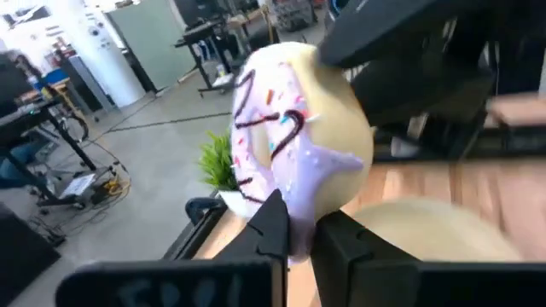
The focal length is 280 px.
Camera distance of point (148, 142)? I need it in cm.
351cm
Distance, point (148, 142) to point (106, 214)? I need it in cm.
130cm
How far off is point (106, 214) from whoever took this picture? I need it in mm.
2412mm
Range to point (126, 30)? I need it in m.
3.98m
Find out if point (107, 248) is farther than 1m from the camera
yep
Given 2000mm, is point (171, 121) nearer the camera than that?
nope
